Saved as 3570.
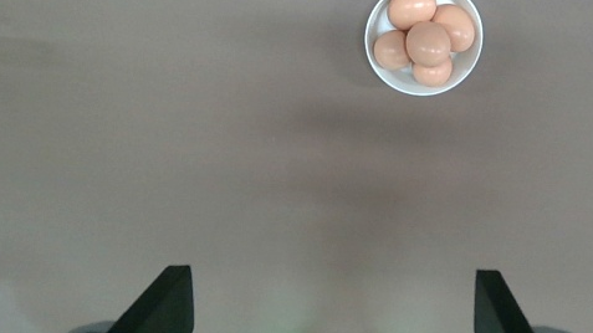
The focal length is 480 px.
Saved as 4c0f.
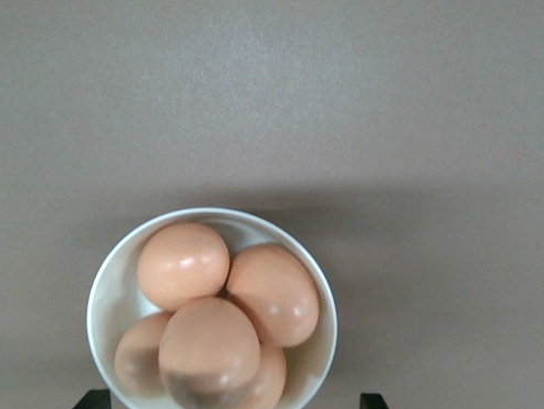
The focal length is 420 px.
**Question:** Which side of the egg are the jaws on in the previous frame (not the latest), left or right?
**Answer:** Left.

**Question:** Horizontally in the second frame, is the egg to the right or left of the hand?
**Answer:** Left.

